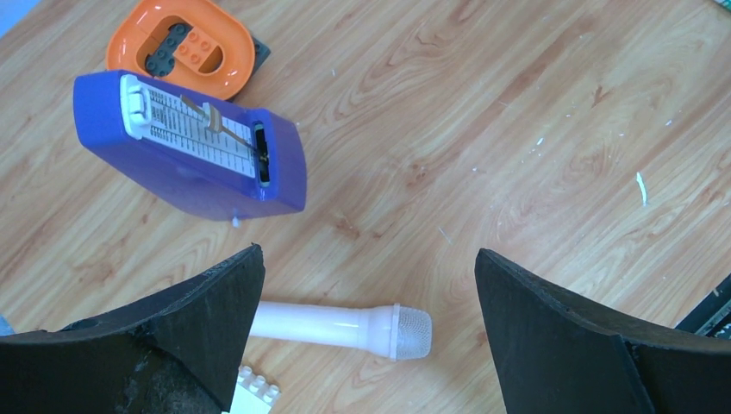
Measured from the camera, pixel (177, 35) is 15 inches away.
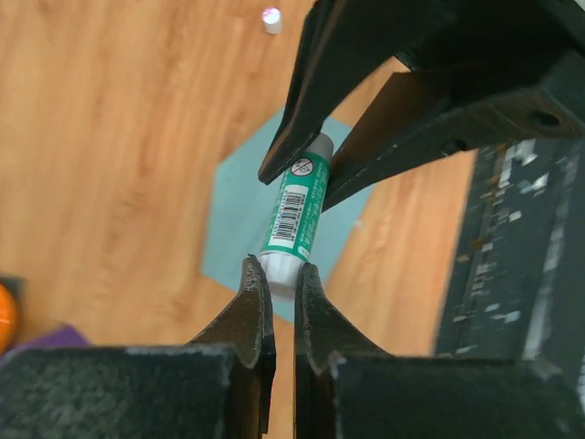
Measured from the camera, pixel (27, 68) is 20 inches away.
